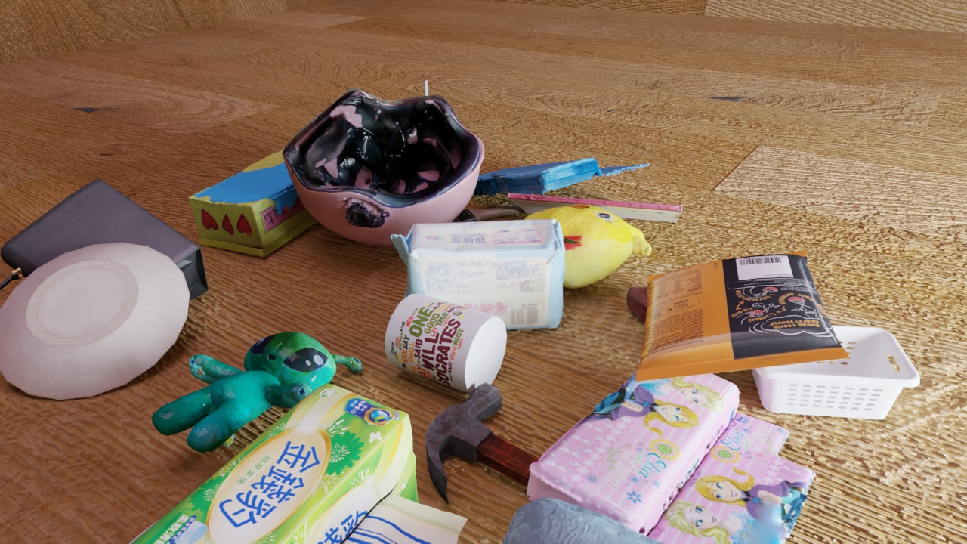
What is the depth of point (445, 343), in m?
0.63
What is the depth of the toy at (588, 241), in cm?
82.5
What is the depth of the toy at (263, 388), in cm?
61.5
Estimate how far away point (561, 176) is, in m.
0.97
